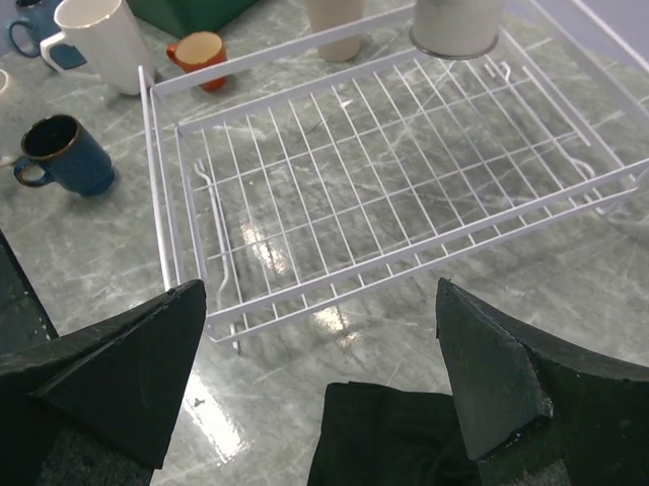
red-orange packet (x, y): No red-orange packet visible
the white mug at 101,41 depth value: 47.4 cm
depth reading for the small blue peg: Can't see any small blue peg
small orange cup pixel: 198,49
